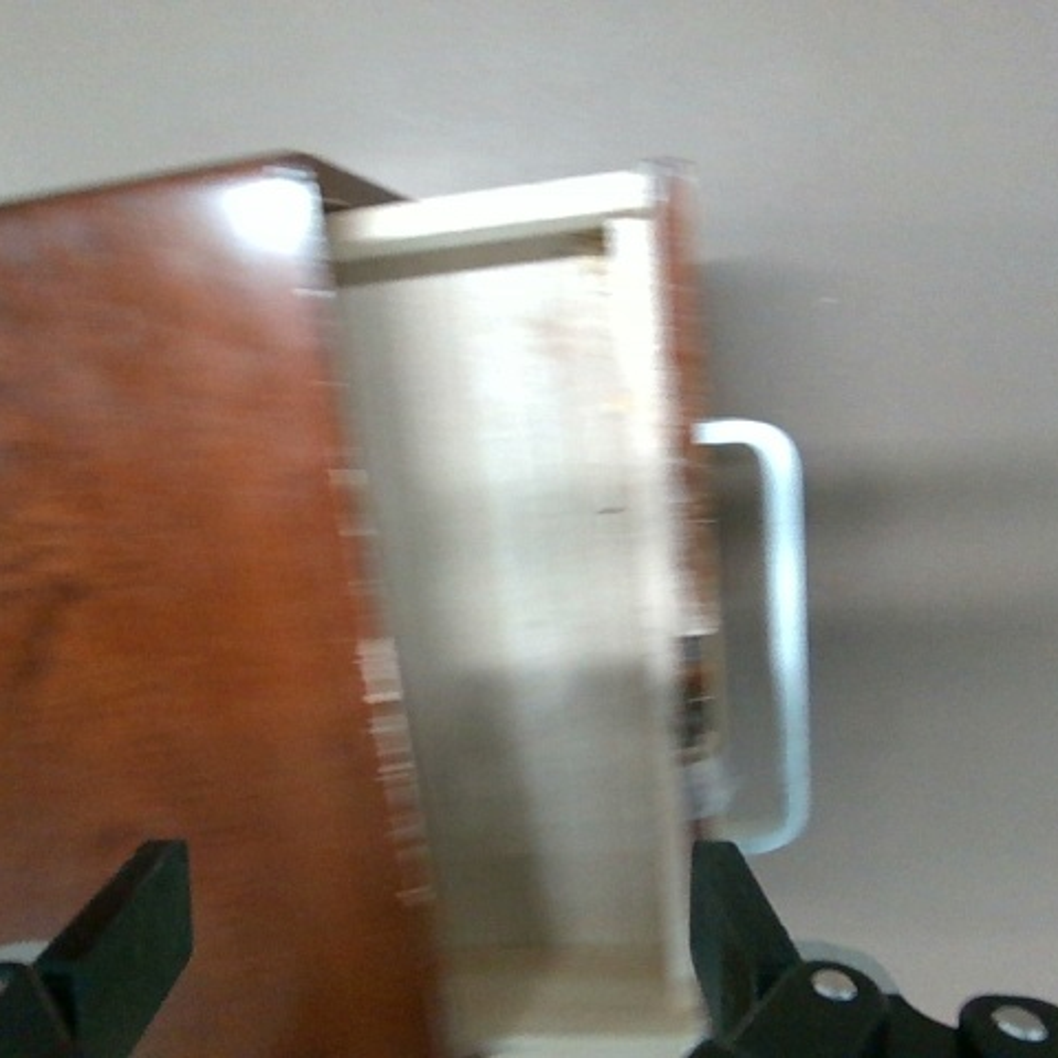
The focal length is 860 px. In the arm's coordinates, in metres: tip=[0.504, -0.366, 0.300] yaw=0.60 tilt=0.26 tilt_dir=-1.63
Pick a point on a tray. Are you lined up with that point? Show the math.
Tray: pixel (523, 596)
Spot straight below the gripper: (542, 565)
Gap right in the image ≈ -0.008 m
Gap up in the image ≈ -0.013 m
Image right, in the arm's axes = (cos(yaw), sin(yaw)) = (cos(0.60), sin(0.60)) = (0.825, 0.565)
Image up, in the arm's axes = (-sin(yaw), cos(yaw)) = (-0.565, 0.825)
Move = gap right * image right + gap up * image up = -0.008 * (0.825, 0.565) + (-0.013) * (-0.565, 0.825) = (0.001, -0.015) m
Target = tip + move = (0.504, -0.366) + (0.001, -0.015) = (0.505, -0.381) m
Distance to move = sqrt(0.001^2 + (-0.015)^2) = 0.015 m
Lined up (within 0.02 m)? 0.015 < 0.02, so yes
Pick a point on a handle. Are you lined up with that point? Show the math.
Handle: pixel (776, 640)
Spot straight below the gripper: (542, 565)
Gap right in the image ≈ 0.112 m
Gap up in the image ≈ -0.079 m
Image right, in the arm's axes = (cos(yaw), sin(yaw)) = (cos(0.60), sin(0.60)) = (0.825, 0.565)
Image up, in the arm's axes = (-sin(yaw), cos(yaw)) = (-0.565, 0.825)
Move = gap right * image right + gap up * image up = 0.112 * (0.825, 0.565) + (-0.079) * (-0.565, 0.825) = (0.137, -0.002) m
Target = tip + move = (0.504, -0.366) + (0.137, -0.002) = (0.641, -0.368) m
Distance to move = sqrt(0.137^2 + (-0.002)^2) = 0.137 m
Lined up (within 0.02 m)? 0.137 >= 0.02, so no
